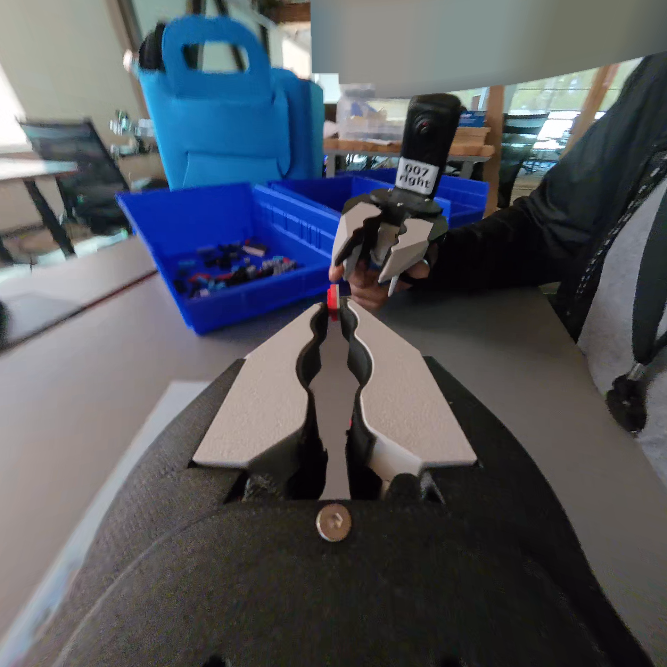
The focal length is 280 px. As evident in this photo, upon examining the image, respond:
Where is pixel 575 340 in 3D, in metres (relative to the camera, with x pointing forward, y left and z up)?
(0.326, -0.282, -0.009)

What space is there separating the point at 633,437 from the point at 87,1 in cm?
561.3

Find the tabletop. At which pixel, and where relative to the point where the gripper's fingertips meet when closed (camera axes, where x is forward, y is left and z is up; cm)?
(108, 361), offset (12.7, 22.4, -4.4)

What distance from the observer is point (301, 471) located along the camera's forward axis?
0.197 m

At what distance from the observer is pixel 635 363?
0.755 ft

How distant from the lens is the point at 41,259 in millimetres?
2404

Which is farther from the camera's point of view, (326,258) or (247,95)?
(247,95)

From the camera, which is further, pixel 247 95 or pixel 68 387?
pixel 247 95

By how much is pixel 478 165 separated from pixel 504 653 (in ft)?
8.566

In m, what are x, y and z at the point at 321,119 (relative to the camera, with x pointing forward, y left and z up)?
(0.701, 0.029, 0.535)

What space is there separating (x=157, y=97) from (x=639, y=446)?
835 mm

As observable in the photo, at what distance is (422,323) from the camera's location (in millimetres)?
354

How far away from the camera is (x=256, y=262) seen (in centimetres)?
47.6

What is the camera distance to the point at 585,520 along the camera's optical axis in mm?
180

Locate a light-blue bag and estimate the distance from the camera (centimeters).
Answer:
[223,119], 52.1 centimeters

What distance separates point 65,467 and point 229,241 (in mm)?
438

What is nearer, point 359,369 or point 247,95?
point 359,369

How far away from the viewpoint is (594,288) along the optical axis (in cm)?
29.3

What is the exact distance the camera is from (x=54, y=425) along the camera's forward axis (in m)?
0.219
